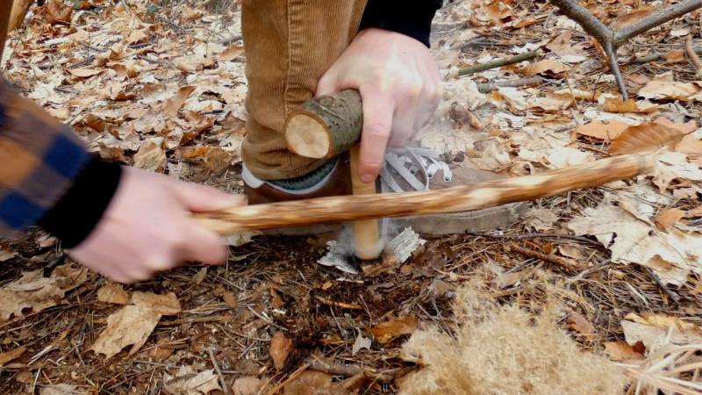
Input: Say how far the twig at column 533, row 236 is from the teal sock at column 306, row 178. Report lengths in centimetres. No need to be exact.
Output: 30 cm
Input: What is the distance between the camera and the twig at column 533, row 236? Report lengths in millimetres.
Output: Looks like 865 mm.
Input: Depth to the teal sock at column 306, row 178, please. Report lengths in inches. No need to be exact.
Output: Looks like 34 in.
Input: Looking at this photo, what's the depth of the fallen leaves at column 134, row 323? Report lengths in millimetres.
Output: Its depth is about 787 mm.
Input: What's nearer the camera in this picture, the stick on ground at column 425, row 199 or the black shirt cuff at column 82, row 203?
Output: The black shirt cuff is closer to the camera.
